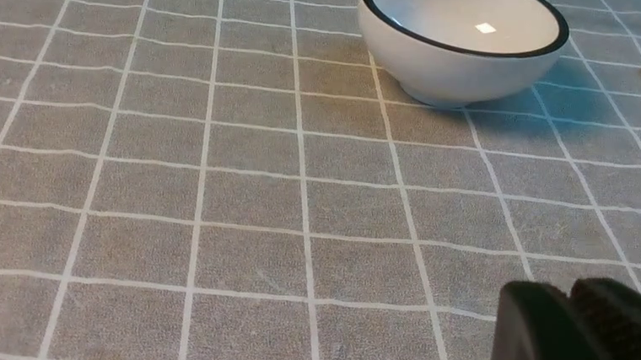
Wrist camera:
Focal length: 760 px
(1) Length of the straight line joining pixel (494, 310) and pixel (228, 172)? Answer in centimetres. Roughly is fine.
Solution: 13 centimetres.
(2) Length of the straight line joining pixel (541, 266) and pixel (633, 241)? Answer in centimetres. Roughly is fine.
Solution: 6 centimetres.
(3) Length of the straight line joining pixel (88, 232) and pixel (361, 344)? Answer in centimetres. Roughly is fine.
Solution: 12 centimetres.
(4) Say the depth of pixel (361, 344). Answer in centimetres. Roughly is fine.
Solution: 29 centimetres.
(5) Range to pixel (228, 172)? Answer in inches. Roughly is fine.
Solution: 14 inches.
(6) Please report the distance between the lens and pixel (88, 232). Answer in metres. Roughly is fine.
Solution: 0.31 metres.
